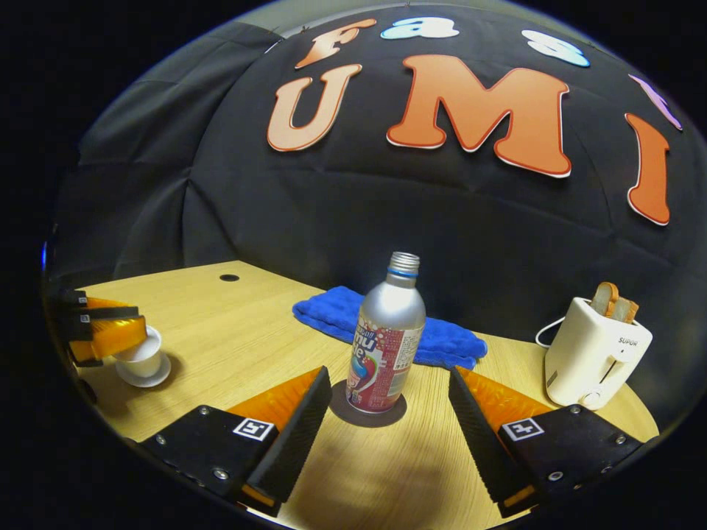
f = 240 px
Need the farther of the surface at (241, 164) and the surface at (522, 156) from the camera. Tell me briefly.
Farther: the surface at (241, 164)

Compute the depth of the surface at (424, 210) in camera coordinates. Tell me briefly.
Close to 432 millimeters.

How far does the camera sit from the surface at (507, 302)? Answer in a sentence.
It's 408 millimeters away.

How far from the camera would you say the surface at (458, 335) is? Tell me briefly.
382 millimeters.

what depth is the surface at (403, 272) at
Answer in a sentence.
It's roughly 187 millimeters from the lens.

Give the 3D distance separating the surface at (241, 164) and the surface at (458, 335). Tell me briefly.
~772 millimeters

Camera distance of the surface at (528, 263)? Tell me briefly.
Depth: 365 millimeters.

